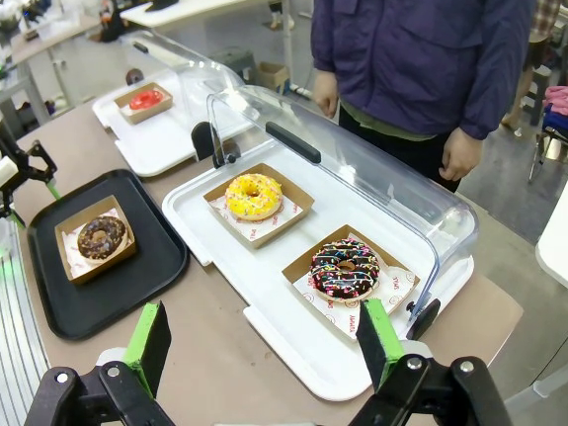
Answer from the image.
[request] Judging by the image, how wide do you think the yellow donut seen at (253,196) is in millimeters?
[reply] 91
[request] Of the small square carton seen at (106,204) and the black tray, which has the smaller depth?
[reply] black tray
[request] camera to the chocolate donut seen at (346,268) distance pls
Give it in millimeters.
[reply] 465
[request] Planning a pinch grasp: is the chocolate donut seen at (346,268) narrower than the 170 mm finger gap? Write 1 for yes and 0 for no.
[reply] 1
